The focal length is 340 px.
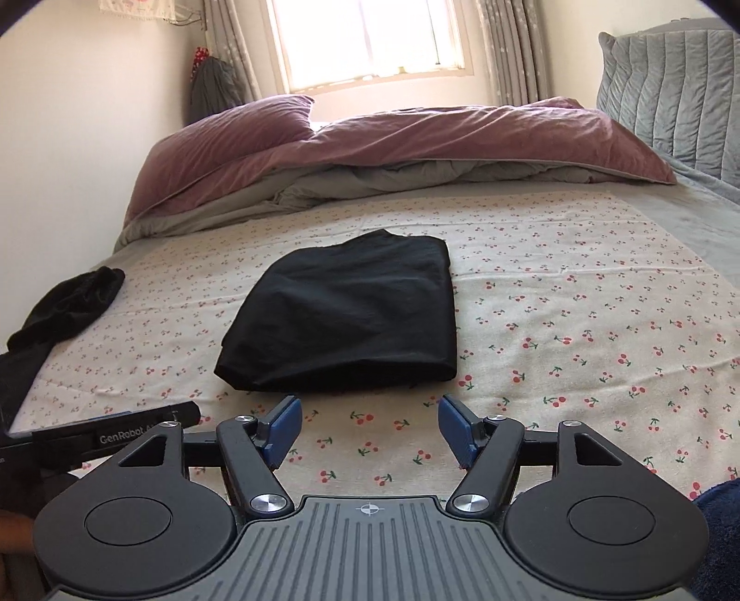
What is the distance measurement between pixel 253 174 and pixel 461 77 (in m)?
1.95

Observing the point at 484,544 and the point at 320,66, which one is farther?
the point at 320,66

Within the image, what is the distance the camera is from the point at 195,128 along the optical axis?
794 millimetres

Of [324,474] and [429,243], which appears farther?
[429,243]

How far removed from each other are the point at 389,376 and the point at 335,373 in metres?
0.04

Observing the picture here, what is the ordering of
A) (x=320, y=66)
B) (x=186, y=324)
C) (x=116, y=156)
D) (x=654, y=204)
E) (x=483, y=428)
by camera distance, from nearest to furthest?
(x=483, y=428) → (x=186, y=324) → (x=654, y=204) → (x=116, y=156) → (x=320, y=66)

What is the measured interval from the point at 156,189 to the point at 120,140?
3.658ft

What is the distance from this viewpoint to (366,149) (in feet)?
2.27

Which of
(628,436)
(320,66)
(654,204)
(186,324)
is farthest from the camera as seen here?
(320,66)

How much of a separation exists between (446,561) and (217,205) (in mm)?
898

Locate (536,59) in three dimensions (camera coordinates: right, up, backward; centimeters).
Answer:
(107.4, 172.7, -159.7)

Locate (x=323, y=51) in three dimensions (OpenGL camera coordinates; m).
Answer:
(-0.360, 1.948, -1.918)

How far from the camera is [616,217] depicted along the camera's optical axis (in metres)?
0.48

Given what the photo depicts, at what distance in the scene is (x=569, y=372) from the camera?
239mm

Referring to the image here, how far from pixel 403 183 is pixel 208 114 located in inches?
74.50

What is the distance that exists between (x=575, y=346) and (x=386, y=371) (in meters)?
0.16

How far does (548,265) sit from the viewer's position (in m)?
0.38

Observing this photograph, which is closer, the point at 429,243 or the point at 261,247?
the point at 429,243

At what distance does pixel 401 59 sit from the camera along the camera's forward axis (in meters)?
1.93

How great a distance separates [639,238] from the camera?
16.44 inches

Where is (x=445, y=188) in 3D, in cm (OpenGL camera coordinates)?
(16.0, 29.5, -71.6)

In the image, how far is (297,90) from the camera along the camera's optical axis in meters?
2.07

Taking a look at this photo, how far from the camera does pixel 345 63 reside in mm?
1965
